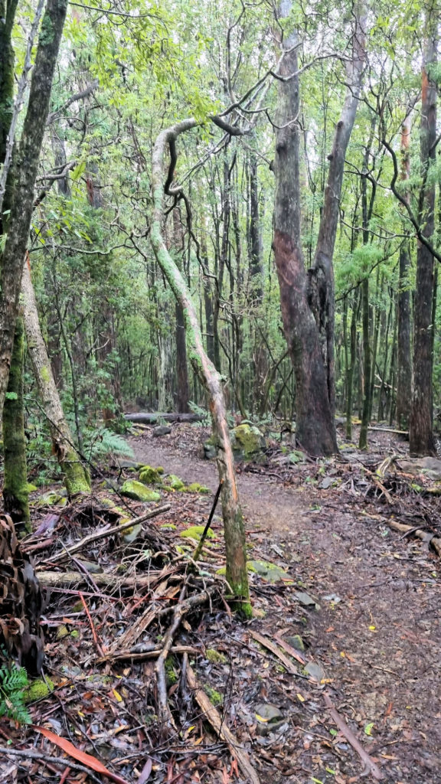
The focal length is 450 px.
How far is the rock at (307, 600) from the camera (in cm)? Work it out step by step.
Edge pixels: (296, 591), (317, 609)
Real span ≈ 26.6 cm
Span in the image = √((317 - 296)² + (609 - 591)²) = 28 px
Distance = focal length × real span / span in the image = 450 × 26.6 / 28 = 427.5 cm
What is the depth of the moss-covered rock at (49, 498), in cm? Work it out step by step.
Edge pixels: (36, 497), (66, 497)
Real span ≈ 35.4 cm
Span in the image = 66 - 36 = 30 px
Distance = focal length × real span / span in the image = 450 × 35.4 / 30 = 531.0 cm
